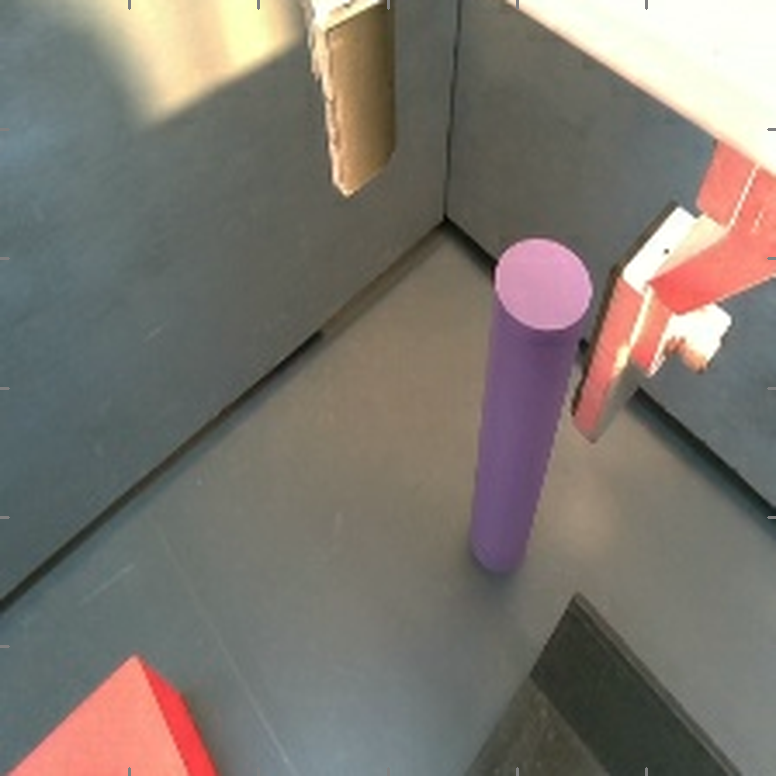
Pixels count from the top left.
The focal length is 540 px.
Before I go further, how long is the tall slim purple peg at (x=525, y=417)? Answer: About 14.6 cm.
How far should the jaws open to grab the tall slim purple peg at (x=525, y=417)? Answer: About 3.1 cm.
